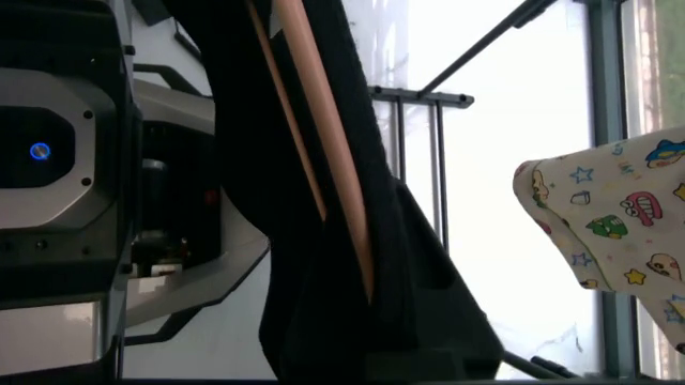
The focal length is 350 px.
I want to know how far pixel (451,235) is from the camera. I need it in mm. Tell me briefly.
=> I'd say 1124 millimeters.
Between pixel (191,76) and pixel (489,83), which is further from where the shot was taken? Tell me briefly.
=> Pixel (489,83) is further.
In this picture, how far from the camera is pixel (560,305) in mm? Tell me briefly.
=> Roughly 1201 millimeters from the viewpoint.
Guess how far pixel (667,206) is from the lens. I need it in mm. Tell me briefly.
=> The depth is 403 millimeters.
